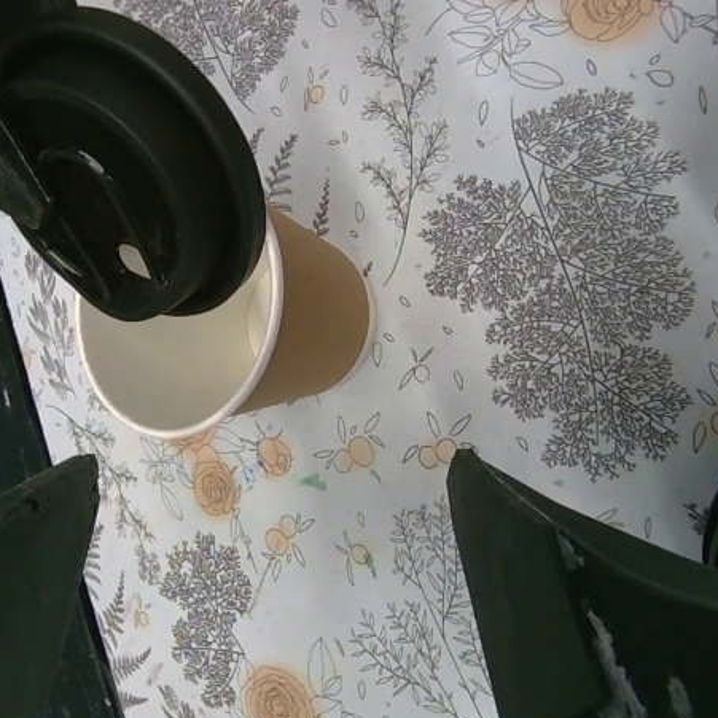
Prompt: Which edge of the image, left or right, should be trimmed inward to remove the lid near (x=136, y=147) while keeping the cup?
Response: left

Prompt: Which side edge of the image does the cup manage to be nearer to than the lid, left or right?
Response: right

